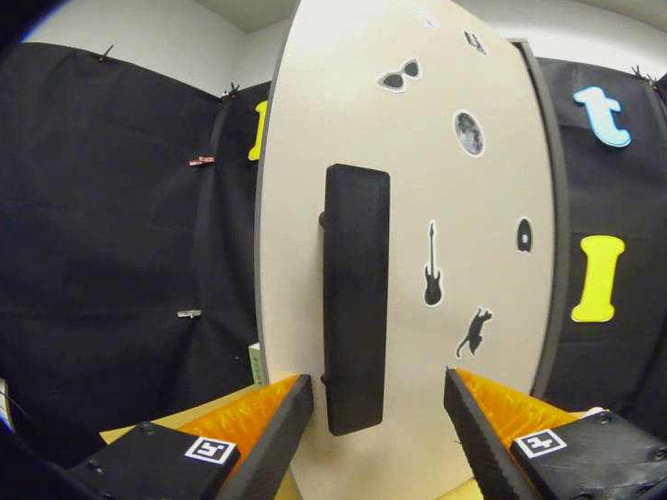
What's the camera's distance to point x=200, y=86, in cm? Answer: 118.7 cm
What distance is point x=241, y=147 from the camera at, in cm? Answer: 113.6 cm
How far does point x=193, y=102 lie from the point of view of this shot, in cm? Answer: 109.6 cm
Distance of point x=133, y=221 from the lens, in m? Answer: 0.912 m
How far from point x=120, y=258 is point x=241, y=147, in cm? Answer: 68.6 cm
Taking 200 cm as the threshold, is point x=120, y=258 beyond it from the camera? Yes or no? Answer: No
